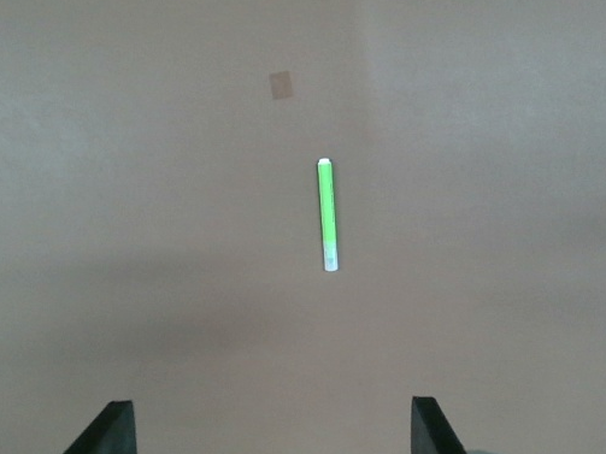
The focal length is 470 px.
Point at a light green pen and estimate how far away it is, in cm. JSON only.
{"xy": [323, 165], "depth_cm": 54.2}
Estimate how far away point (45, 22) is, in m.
0.535
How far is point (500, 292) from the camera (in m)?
0.564
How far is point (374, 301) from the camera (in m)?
0.569
